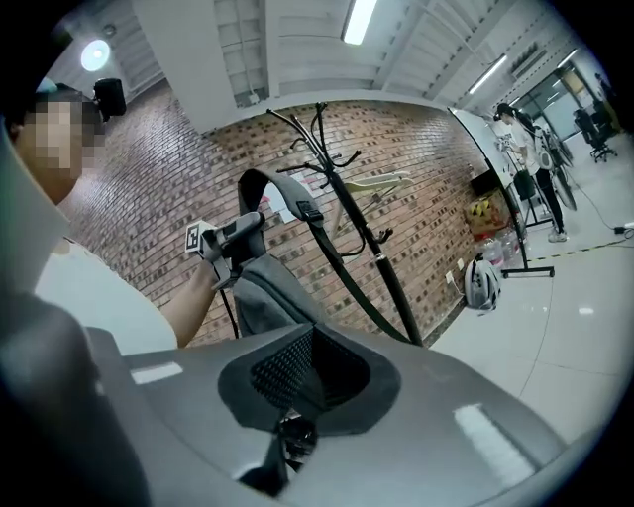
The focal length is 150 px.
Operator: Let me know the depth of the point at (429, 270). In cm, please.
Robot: Around 103.9 cm
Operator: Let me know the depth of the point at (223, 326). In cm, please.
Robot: Around 78.0 cm
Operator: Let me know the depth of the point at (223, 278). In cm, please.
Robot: Around 27.1 cm
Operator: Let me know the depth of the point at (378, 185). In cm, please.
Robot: Around 50.8 cm
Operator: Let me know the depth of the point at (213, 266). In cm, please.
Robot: Around 27.7 cm
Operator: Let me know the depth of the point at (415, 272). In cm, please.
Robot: Around 101.5 cm
